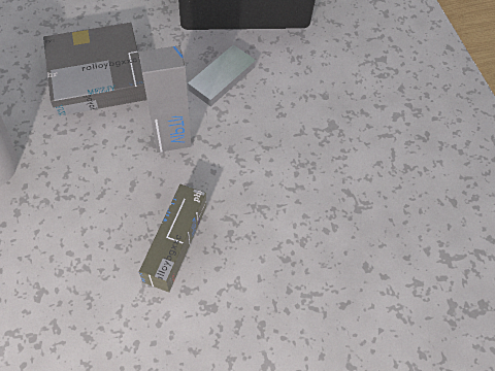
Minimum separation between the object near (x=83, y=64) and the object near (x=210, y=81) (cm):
4.5
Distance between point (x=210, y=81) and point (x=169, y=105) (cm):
10.7
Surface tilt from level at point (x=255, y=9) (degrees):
90
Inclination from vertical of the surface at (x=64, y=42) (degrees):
90
